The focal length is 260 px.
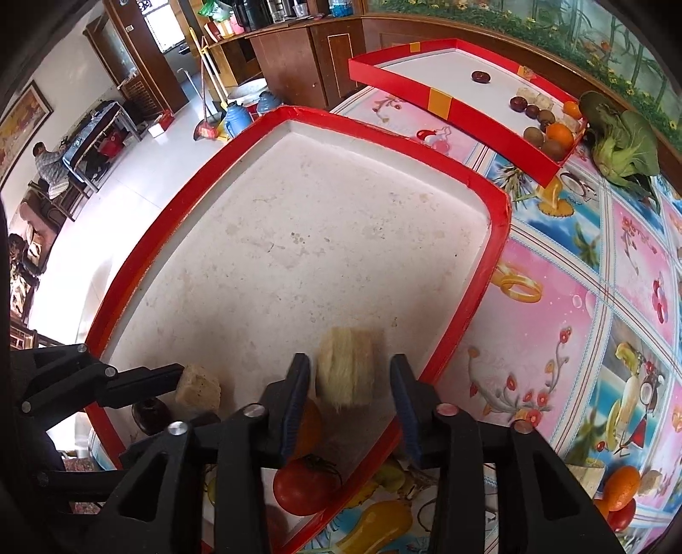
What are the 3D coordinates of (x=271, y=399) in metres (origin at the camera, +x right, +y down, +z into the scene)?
(-0.028, 0.038, 0.086)

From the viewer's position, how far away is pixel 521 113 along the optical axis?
0.204m

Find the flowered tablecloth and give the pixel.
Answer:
(596,299)

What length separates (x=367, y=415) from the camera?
0.420ft

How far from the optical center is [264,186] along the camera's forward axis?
18.5 cm

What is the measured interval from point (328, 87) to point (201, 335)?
1.414 m

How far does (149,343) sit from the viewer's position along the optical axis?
0.490 feet

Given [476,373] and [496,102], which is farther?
[496,102]

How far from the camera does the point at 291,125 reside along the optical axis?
0.646 feet

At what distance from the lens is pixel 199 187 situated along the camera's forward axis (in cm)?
16.7

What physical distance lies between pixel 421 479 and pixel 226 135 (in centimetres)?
206.6

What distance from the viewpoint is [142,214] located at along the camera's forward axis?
1.403m

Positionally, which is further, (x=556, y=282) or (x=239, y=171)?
(x=239, y=171)

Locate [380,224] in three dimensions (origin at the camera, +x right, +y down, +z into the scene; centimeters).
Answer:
(2.1, -4.4, 16.5)

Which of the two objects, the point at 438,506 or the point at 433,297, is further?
the point at 433,297

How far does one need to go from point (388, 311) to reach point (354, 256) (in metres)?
0.039

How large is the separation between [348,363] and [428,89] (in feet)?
0.819

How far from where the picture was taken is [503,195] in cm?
13.6
